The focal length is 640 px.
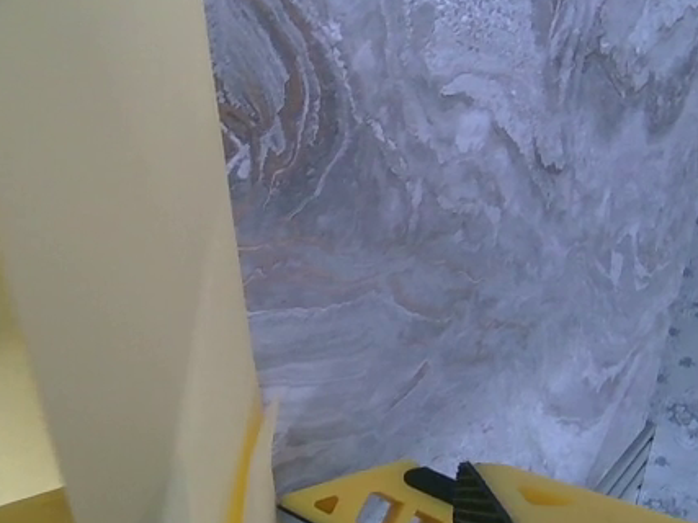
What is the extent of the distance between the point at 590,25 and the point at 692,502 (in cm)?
58.5

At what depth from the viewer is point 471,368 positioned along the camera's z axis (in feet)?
0.905

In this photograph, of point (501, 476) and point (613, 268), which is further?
point (613, 268)

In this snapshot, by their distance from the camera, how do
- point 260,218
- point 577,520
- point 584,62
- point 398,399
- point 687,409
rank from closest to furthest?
point 577,520 < point 260,218 < point 398,399 < point 584,62 < point 687,409

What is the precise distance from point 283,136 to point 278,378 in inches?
2.56

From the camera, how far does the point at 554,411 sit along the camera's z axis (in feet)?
1.283

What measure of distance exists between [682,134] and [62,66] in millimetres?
468

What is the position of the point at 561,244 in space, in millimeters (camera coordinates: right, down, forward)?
(106, -9, 327)

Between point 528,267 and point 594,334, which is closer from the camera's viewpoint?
point 528,267

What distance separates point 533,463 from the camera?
38.0 centimetres

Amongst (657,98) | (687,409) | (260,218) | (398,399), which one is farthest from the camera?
(687,409)

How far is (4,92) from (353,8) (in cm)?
9.3

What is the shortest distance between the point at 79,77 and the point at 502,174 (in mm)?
182

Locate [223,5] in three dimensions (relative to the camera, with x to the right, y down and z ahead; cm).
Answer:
(-2.6, -5.3, 13.0)

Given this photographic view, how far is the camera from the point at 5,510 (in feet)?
0.232

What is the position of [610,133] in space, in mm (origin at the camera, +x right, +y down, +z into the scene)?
(137, -68, 344)

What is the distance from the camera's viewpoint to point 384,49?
0.175 metres

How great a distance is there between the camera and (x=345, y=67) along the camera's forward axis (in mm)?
164

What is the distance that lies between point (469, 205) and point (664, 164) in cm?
27.8

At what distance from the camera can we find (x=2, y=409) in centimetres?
10.9

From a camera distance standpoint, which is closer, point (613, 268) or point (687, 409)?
point (613, 268)

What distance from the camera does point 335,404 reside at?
20.0 centimetres

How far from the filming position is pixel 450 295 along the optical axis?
0.242 meters
